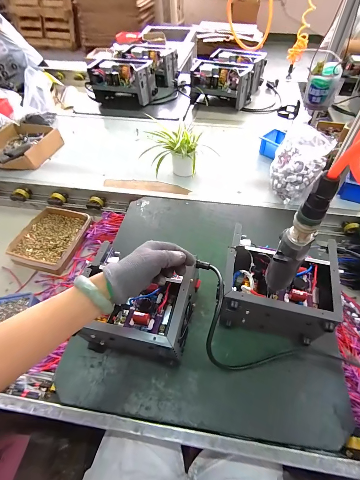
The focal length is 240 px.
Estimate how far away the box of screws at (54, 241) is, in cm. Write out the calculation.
Endpoints: (65, 209), (31, 269)
Physical size ≈ 23.0 cm
Size in pixels = √((65 − 31)² + (269 − 209)²) = 69 px
Depth = focal length × physical size / size in pixels = 240 × 23.0 / 69 = 80.0 cm
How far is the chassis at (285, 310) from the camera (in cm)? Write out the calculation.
Endpoints: (224, 278), (341, 298)
Physical size ≈ 26.2 cm
Size in pixels = √((341 − 224)² + (298 − 278)²) = 119 px
Depth = focal length × physical size / size in pixels = 240 × 26.2 / 119 = 52.8 cm
